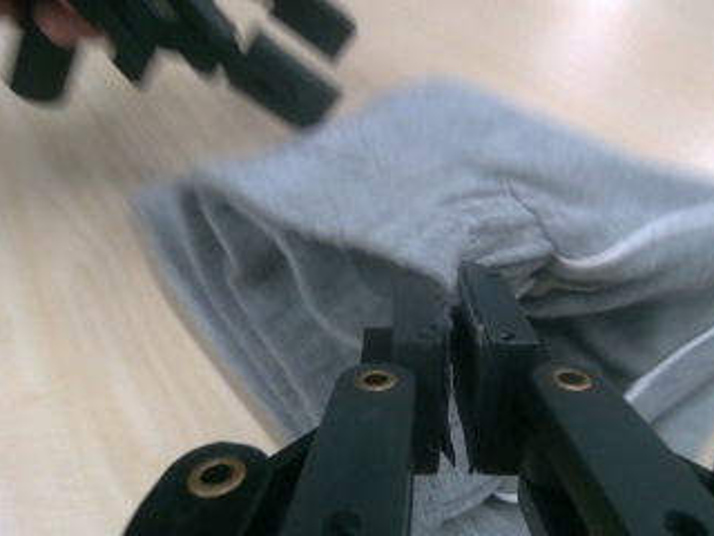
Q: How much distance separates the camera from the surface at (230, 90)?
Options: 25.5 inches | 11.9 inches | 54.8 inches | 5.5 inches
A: 11.9 inches
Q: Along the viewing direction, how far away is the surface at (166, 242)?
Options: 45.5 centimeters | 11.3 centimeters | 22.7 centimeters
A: 22.7 centimeters
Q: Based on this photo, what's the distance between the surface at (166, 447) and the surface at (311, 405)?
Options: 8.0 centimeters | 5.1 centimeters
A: 5.1 centimeters
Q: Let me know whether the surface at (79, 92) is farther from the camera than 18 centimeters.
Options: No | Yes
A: Yes
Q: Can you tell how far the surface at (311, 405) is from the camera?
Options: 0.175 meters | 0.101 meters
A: 0.175 meters
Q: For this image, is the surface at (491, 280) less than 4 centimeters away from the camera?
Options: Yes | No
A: No
